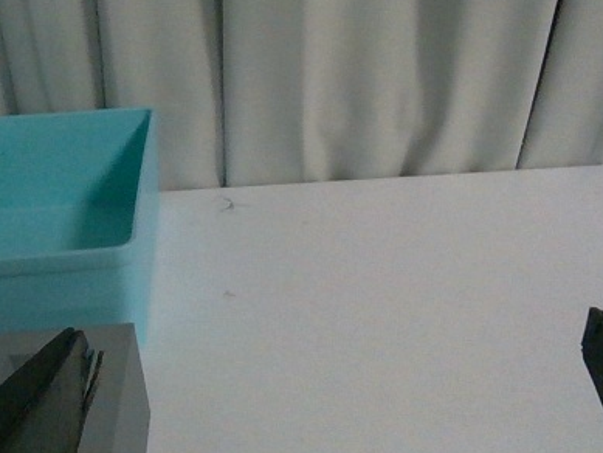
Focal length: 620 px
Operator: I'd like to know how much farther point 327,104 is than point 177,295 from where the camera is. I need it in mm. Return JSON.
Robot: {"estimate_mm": 110}
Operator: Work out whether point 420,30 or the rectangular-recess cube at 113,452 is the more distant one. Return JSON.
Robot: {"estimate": "point 420,30"}
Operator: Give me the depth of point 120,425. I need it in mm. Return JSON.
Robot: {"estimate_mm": 312}
